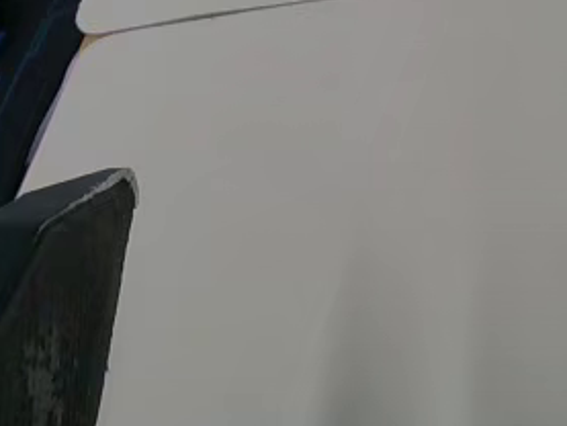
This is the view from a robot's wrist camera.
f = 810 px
Query: Find the depth of the spot at [465, 171].
Result: about 19.5 cm
Query: Range to the spot at [217, 138]?
Result: about 23.1 cm
Query: I'd like the distance from the camera to the spot at [357, 392].
Result: about 17.2 cm
Query: Between the spot at [471, 3] and the spot at [426, 283], what's closest to the camera?
Result: the spot at [426, 283]
Query: Need the closer of the spot at [514, 420] and the spot at [119, 113] to the camera.
Result: the spot at [514, 420]
Query: need distance the spot at [514, 420] to the spot at [357, 392]
Result: about 3.3 cm
